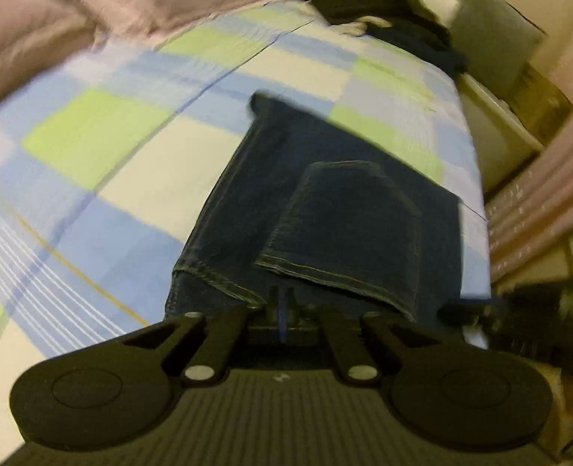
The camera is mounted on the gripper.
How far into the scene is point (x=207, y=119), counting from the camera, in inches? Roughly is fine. 11 inches
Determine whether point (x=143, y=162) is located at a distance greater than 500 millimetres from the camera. no
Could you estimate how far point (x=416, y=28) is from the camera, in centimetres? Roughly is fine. 56 centimetres
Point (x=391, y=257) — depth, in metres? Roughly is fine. 0.21 metres
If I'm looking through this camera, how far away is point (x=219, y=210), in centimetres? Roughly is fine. 19 centimetres
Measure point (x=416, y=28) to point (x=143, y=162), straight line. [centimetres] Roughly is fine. 79 centimetres
